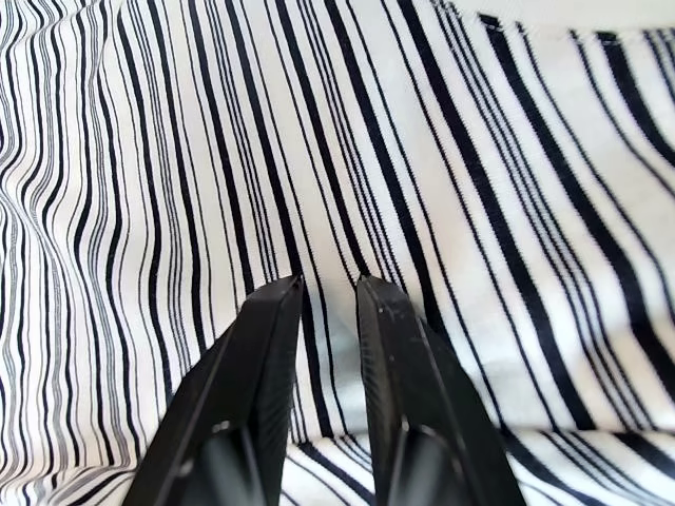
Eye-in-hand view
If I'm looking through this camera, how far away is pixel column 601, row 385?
7.8 centimeters
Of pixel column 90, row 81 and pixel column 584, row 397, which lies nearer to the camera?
pixel column 584, row 397
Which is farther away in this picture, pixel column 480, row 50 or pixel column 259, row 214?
pixel column 259, row 214
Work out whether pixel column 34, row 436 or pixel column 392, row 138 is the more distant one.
pixel column 34, row 436
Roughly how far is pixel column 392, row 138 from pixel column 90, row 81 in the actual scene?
16.3 centimeters
